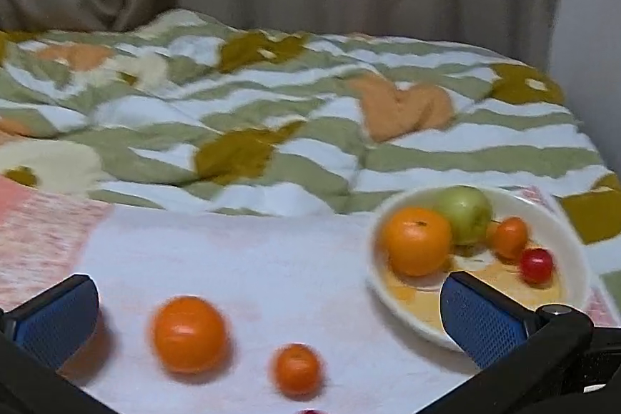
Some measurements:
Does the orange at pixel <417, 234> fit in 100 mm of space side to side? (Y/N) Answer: Y.
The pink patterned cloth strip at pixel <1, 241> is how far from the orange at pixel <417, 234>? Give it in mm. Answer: I get 391 mm.
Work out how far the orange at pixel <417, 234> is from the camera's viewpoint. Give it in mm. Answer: 415 mm from the camera.
